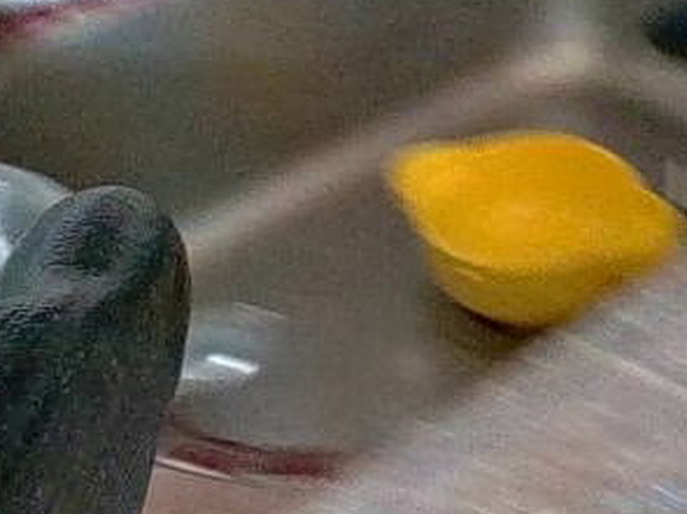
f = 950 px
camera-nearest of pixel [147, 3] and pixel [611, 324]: pixel [611, 324]
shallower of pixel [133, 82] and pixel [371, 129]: pixel [133, 82]
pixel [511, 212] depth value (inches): 17.2
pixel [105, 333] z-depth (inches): 3.1
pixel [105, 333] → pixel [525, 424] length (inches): 4.2
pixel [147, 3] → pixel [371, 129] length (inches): 6.0
